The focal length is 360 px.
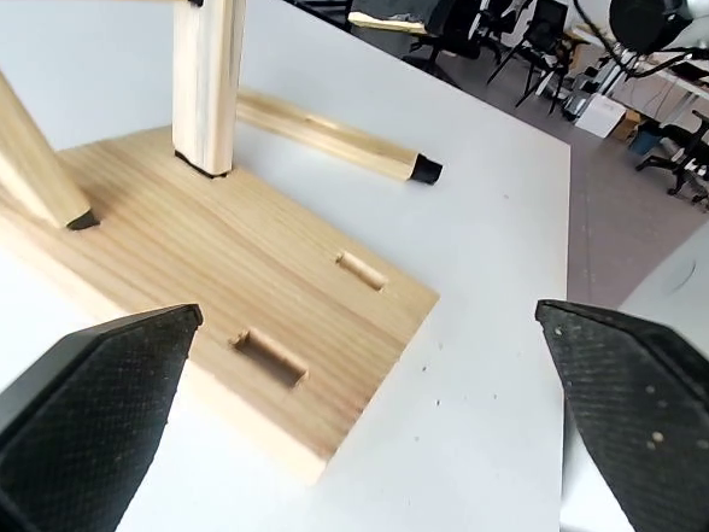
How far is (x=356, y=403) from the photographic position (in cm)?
17.1

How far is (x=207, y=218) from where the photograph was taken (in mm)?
232

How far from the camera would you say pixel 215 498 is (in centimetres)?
15.0

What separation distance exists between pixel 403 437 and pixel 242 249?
0.466 feet

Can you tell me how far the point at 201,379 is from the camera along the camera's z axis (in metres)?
0.166

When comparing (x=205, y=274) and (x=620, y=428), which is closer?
(x=620, y=428)

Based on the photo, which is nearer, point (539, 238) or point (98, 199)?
point (98, 199)

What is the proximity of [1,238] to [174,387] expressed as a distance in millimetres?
190

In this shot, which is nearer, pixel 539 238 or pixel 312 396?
pixel 312 396

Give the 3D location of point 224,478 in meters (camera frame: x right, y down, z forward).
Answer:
(-0.057, 0.093, 0.156)

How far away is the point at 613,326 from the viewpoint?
0.228ft

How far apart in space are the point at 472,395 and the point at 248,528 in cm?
14.4

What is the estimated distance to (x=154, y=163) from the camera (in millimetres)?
253

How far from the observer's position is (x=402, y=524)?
6.35 inches

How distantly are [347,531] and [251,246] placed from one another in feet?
0.519

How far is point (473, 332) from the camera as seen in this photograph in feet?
0.866

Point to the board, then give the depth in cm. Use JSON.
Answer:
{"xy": [201, 264], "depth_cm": 20.4}

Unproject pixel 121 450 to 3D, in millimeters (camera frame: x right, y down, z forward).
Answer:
(-42, 33, 64)
